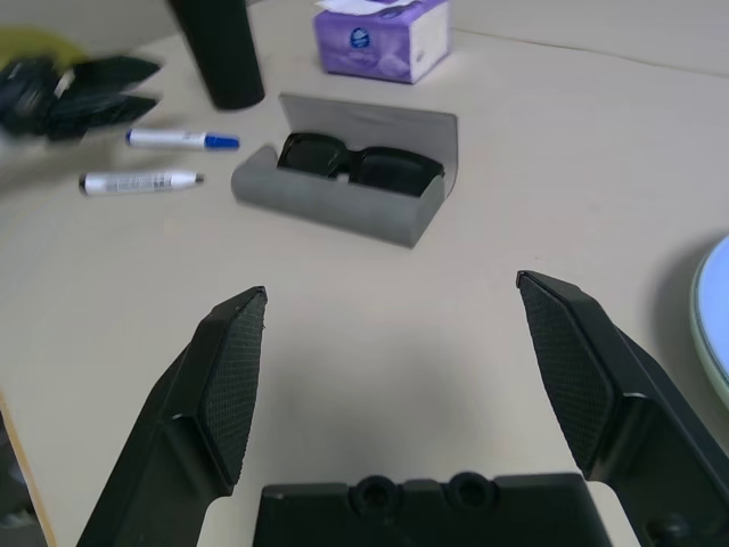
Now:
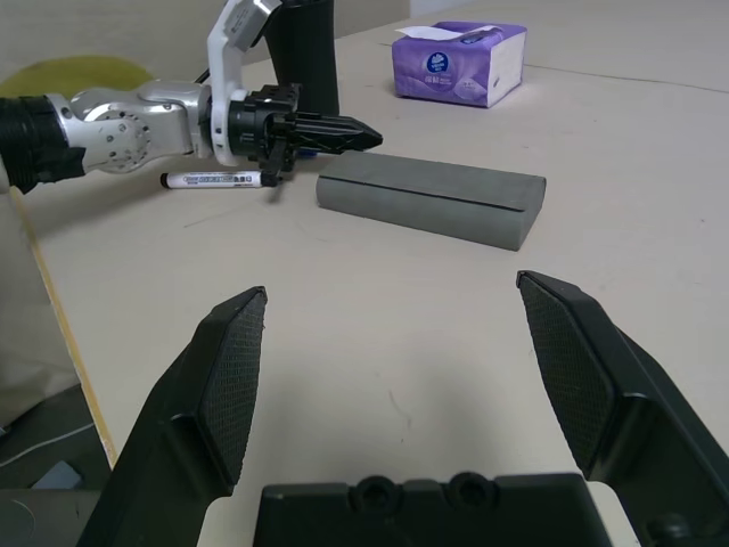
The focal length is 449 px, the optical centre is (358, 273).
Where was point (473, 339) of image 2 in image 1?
[371, 344]
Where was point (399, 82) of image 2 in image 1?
[324, 58]
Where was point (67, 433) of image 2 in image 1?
hidden
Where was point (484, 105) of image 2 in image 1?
[409, 81]
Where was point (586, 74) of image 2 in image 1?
[512, 41]
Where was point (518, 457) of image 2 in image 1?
[399, 459]
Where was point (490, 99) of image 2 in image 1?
[414, 75]
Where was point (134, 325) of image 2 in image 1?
[54, 347]
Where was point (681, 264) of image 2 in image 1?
[568, 256]
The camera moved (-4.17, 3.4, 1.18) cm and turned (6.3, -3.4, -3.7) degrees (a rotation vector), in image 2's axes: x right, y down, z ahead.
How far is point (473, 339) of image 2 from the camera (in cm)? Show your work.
Match in image 1: (371, 344)
Lens distortion: small
Corrected for the turn = (371, 344) rotated by (-6.3, 3.4, 3.7) degrees = (392, 398)
Disparity in x = 392 − 473 = -81 px
Pixels from centre = 392 − 358 = 34 px
Depth = (focal length × move right − pixels from centre × move ahead) ÷ disparity = (449 × (-4.17) − 34 × 1.18) ÷ (-81) = (-1872.33 − 40.12) ÷ (-81) = -1912.45 ÷ (-81) = 23.6 cm
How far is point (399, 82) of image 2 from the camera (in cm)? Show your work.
Match in image 1: (324, 58)
Lens distortion: small
Corrected for the turn = (324, 58) rotated by (-6.3, 3.4, 3.7) degrees = (363, 115)
Disparity in x = 363 − 399 = -36 px
Pixels from centre = 363 − 358 = 5 px
Depth = (focal length × move right − pixels from centre × move ahead) ÷ disparity = (449 × (-4.17) − 5 × 1.18) ÷ (-36) = (-1872.33 − 5.9) ÷ (-36) = -1878.23 ÷ (-36) = 52.2 cm
